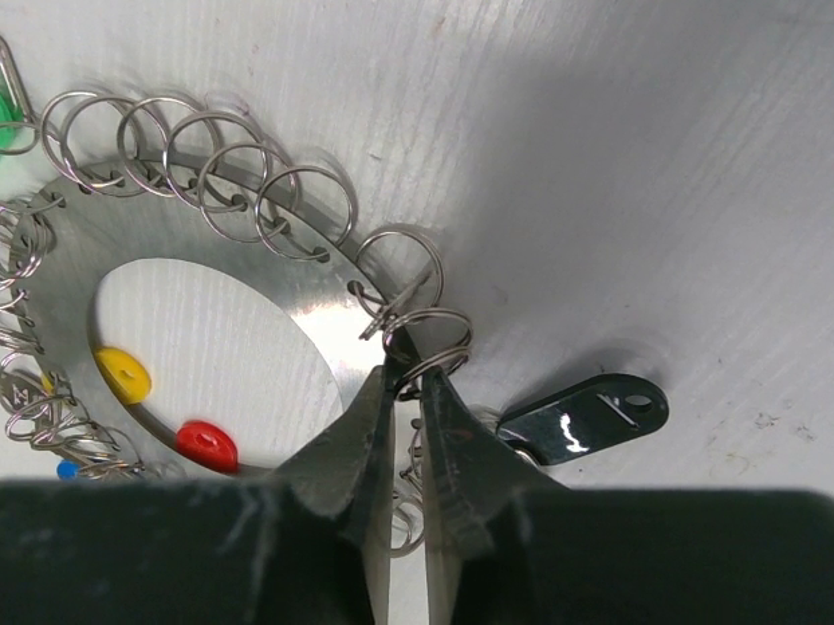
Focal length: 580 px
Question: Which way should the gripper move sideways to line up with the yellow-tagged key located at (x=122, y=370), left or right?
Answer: left

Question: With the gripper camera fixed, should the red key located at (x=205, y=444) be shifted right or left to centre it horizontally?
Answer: right

